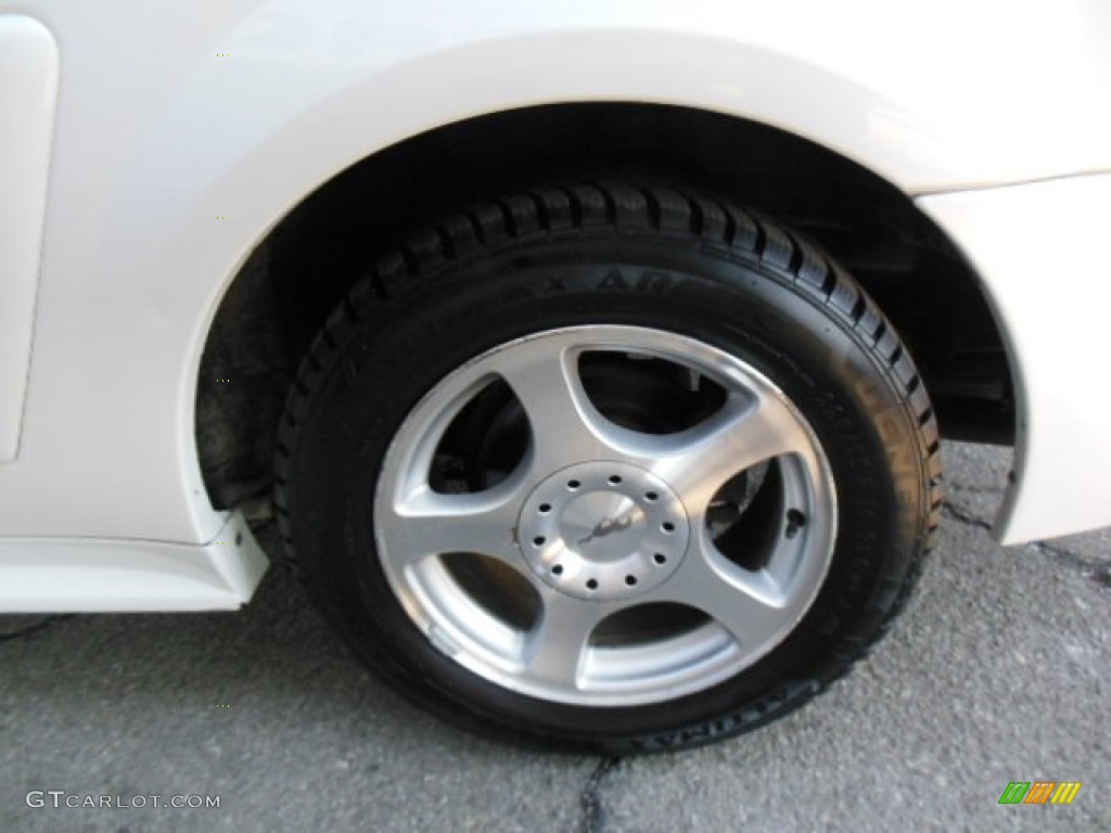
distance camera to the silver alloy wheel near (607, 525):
1.41 m
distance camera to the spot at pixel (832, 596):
1.42 m
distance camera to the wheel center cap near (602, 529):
1.41 m
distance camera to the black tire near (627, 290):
1.30 m
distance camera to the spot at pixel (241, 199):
1.25 m
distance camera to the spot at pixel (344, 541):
1.42 m
